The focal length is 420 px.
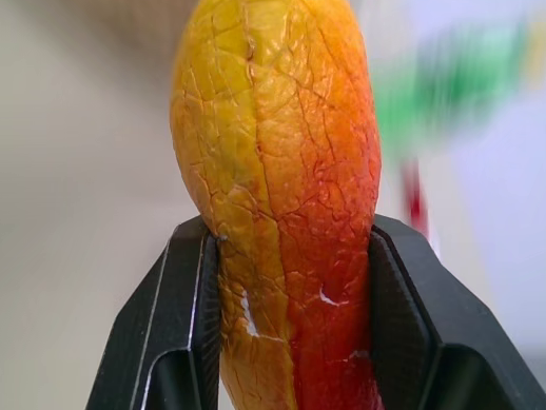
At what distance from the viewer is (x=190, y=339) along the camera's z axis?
0.058 metres

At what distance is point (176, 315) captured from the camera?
0.060m

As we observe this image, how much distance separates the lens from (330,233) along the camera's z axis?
0.069 m

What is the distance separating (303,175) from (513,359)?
0.129 feet

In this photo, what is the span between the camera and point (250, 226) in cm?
6.9

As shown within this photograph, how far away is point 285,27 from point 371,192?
0.032 m

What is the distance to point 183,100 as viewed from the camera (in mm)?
73

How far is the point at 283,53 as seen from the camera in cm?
6.8

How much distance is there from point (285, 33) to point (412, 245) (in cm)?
4.2

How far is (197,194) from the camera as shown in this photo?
7.4 cm

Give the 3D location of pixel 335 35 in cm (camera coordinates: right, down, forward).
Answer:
(1.1, -2.9, 7.1)

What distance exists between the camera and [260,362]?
0.074 m

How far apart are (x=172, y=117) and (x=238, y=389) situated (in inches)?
2.13

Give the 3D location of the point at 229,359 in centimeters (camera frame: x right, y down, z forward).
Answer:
(-0.8, 3.0, 7.9)

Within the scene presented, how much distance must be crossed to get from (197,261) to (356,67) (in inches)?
1.70

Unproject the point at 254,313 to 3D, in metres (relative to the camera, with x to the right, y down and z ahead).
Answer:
(-0.003, 0.019, 0.072)

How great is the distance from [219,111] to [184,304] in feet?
0.104

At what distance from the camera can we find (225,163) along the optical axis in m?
0.069
